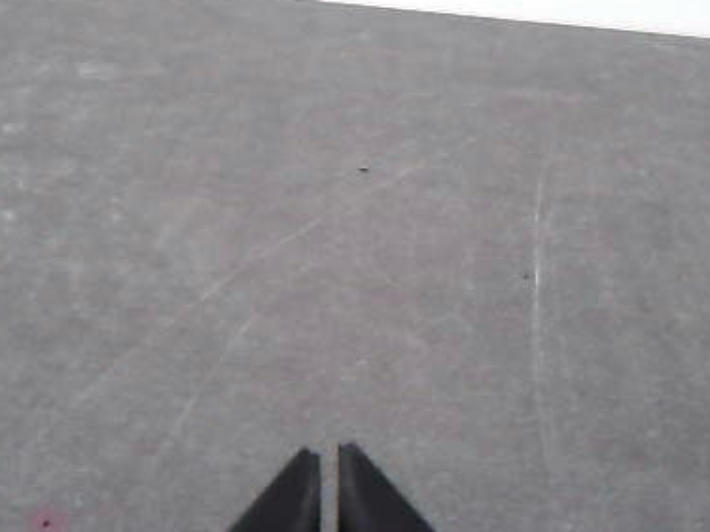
Operator: I'd like the distance from the camera to the spot at <546, 466>. In inches, please.
Robot: 11.3 inches.
Operator: what depth is the spot at <502, 74> at
In inches, please.
Robot: 23.5 inches.
Operator: Need depth of the spot at <199, 521> from the camera. In inches, please.
Robot: 9.9 inches.
Operator: How far does the spot at <508, 135> lie from the point of view of this shot? In inches, please.
Robot: 20.0 inches.
Operator: The spot at <491, 53> — depth? In inches, please.
Robot: 24.8 inches.
Operator: The spot at <152, 407> — depth? In inches, please.
Robot: 11.3 inches.
Operator: how about the spot at <76, 415>, is it farther than 26 inches from the camera
Robot: No.
